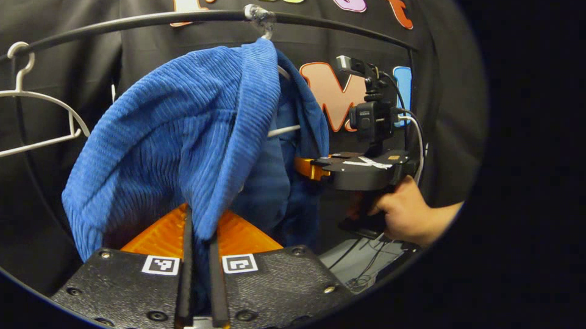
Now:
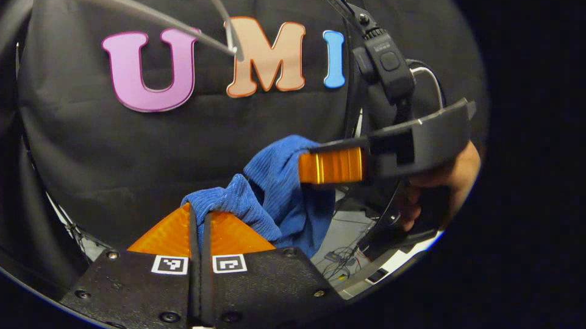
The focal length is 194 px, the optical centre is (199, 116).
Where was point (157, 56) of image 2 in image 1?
hidden
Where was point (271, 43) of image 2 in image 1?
[342, 86]
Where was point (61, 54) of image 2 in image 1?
hidden
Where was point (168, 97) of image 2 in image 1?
hidden
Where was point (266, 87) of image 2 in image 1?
[335, 129]
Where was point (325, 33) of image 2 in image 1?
[395, 70]
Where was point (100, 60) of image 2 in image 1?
hidden
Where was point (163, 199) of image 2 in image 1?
hidden
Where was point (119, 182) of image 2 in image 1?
hidden
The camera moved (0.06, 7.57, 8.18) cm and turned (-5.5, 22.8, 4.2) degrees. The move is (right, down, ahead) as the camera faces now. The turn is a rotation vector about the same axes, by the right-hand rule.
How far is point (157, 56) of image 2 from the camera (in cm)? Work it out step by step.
Match in image 1: hidden, so can't triangulate
Depth by eye: about 57.0 cm
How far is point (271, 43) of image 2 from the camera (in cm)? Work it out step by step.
Match in image 1: (342, 86)
Lens distortion: too large to triangulate
Depth by eye: about 58.8 cm
